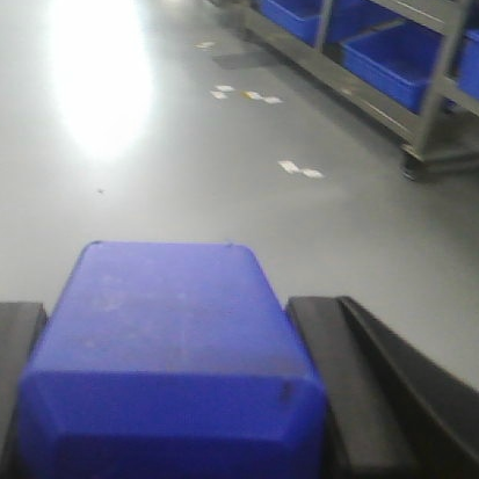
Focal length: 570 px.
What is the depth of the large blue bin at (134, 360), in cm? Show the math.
Real span ≈ 4.3 cm
Edges: (29, 360), (309, 360)
Span in the image = 309 - 29 = 280 px
Depth = focal length · real span / span in the image = 570 · 4.3 / 280 = 8.8 cm
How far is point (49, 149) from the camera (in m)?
2.03
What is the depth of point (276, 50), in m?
2.92
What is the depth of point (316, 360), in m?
0.10
